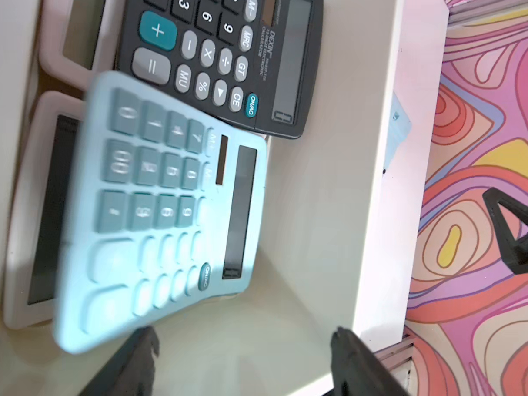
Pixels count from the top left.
measured fingertip distance to the black calculator at [220, 23] (cm): 18.7
the light blue calculator at [162, 214] sideways distance from gripper (cm): left 4.1
the light blue calculator at [162, 214] depth along approach from the jaw tips (cm): 6.5
